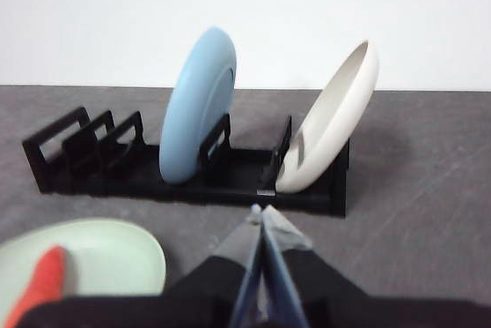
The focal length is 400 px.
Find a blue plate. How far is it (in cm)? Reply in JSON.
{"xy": [201, 94], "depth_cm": 40.8}
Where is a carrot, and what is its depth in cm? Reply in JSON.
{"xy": [43, 288], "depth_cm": 34.0}
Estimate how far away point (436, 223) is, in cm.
42.4
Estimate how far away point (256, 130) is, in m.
0.655
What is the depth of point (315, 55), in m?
0.776
